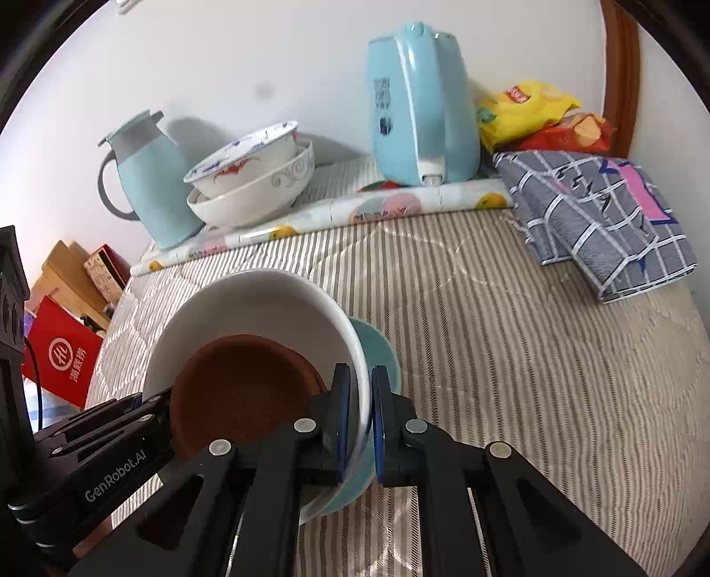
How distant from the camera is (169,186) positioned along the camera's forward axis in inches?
12.76

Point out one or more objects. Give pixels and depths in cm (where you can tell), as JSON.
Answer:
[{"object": "blue kettle", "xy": [416, 111], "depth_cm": 19.5}, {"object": "folded checked cloth", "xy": [593, 212]}]

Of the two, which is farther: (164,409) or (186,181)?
(186,181)

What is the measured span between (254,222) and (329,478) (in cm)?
32.0

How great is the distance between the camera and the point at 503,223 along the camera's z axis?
26.8 centimetres

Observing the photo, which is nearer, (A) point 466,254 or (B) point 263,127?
(A) point 466,254

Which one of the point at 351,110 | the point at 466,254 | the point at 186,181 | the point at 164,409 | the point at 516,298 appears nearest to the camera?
the point at 164,409

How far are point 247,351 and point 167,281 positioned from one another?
34.0cm

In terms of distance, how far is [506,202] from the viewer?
26.4cm

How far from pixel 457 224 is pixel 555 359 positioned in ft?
0.574

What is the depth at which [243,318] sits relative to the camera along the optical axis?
14.5 centimetres

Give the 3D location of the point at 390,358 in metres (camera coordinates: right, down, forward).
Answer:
(0.019, 0.036, 0.170)

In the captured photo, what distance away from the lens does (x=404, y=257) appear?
0.877 feet

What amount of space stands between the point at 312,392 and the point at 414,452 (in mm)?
53

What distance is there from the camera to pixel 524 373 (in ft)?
0.582

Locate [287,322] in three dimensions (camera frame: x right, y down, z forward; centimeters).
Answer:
(-3.8, 1.0, 14.0)

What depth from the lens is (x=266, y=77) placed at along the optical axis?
0.990 feet

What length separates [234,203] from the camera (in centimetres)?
27.7
